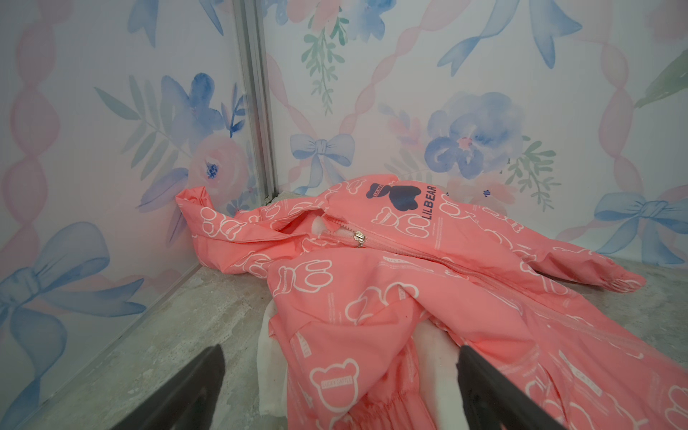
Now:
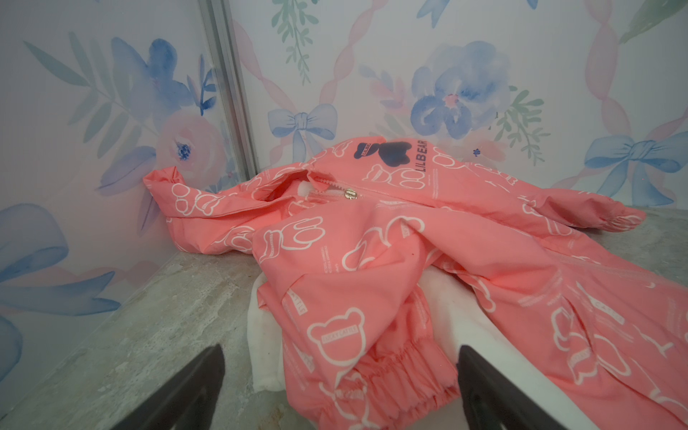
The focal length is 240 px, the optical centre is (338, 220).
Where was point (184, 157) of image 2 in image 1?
[212, 176]
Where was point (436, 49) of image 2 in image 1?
[454, 96]
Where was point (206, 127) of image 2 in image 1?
[233, 148]
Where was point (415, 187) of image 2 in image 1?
[420, 236]
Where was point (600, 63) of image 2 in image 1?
[614, 124]
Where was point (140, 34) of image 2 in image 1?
[186, 70]
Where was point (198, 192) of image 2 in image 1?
[223, 217]
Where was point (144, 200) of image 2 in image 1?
[174, 215]
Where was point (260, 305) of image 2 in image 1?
[270, 334]
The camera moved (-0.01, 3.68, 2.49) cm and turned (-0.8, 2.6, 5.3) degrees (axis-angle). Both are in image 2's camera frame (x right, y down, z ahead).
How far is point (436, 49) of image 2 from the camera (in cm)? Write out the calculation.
Match in image 1: (454, 96)
Lens distortion: small, but non-square pixels can throw off triangulation
Depth by eye ≈ 37.5 cm
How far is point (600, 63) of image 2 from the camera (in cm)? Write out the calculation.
Match in image 1: (614, 124)
Lens distortion: small, but non-square pixels can throw off triangulation
Depth by eye ≈ 34.5 cm
